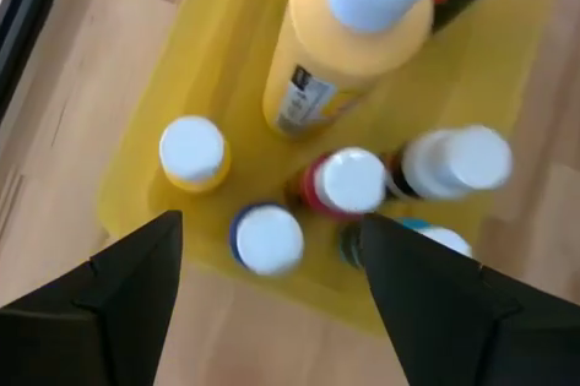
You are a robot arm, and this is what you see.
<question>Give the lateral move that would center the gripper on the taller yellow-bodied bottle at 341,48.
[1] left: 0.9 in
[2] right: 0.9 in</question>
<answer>[2] right: 0.9 in</answer>
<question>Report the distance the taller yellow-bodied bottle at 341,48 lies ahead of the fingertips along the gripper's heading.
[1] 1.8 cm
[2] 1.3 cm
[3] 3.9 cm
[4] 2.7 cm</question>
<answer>[3] 3.9 cm</answer>
